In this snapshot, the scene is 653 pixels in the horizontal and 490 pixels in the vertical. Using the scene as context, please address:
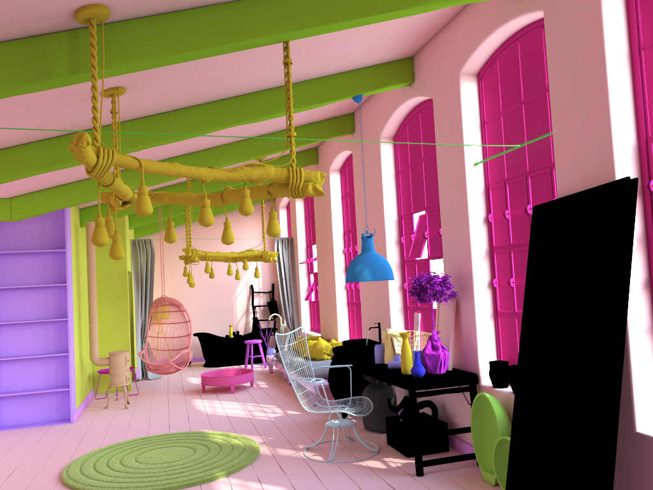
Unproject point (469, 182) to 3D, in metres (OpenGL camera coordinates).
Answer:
(1.33, 0.64, -5.24)

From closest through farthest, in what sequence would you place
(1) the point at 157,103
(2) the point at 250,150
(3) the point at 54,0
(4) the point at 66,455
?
(3) the point at 54,0, (1) the point at 157,103, (4) the point at 66,455, (2) the point at 250,150

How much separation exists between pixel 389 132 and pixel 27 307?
5450 millimetres

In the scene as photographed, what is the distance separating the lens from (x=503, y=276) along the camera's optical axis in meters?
5.08

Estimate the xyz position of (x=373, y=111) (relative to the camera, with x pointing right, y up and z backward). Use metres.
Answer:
(0.61, 1.83, -7.42)

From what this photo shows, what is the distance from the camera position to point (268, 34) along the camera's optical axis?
3.67m

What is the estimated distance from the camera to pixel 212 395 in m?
9.07

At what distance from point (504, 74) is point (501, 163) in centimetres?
77

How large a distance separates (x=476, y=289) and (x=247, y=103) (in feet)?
9.47

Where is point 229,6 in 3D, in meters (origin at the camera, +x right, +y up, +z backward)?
(-0.62, 1.57, -3.61)

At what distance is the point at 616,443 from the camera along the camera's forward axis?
120 inches

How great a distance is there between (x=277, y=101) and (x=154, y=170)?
2.71m

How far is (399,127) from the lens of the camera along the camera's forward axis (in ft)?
23.4

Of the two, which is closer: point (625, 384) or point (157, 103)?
point (625, 384)

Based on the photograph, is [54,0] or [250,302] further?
[250,302]

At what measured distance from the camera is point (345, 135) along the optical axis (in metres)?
8.25

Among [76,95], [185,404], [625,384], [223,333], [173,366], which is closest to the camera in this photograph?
[625,384]

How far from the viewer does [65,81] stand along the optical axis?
3.38 m

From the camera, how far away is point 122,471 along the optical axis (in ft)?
17.3

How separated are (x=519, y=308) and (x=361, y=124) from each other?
155 inches

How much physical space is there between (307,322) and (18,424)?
573 centimetres

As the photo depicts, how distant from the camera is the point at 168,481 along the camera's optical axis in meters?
4.92

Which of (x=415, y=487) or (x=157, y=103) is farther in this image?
(x=157, y=103)
